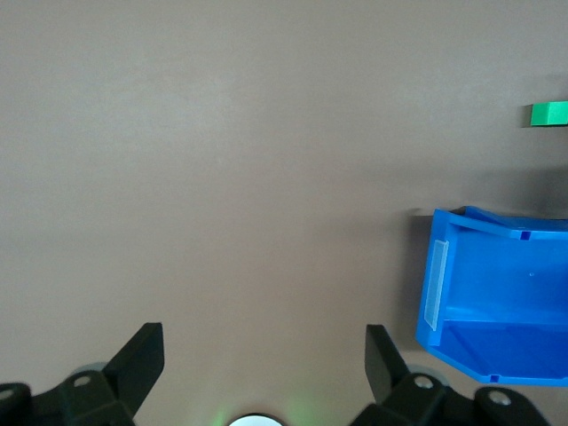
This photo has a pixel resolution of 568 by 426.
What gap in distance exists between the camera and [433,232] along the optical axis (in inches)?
22.67

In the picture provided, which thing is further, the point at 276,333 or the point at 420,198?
the point at 276,333

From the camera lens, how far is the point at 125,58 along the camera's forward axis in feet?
1.809

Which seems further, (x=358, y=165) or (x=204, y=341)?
(x=204, y=341)

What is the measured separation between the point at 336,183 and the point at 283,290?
21.8 cm

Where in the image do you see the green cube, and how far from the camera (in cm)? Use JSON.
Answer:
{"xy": [548, 113], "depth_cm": 52.1}

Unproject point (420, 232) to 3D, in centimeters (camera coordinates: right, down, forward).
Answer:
(23.4, 2.7, 60.2)

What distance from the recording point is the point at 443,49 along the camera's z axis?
0.535 meters

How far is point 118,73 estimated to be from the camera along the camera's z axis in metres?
0.557

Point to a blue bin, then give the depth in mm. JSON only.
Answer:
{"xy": [443, 292], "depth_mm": 550}

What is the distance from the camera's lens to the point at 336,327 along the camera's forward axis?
25.46 inches

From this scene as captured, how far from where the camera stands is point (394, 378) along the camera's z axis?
114 mm

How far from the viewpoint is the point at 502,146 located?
56.6cm

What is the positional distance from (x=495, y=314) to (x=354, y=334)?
26.3 cm

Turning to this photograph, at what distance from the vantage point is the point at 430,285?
577mm

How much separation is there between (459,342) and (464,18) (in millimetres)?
526

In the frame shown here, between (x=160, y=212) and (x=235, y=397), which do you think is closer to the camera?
(x=160, y=212)

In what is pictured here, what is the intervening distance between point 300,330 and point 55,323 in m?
0.474

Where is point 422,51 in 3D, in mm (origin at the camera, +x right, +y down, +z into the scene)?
(213, -261, 537)
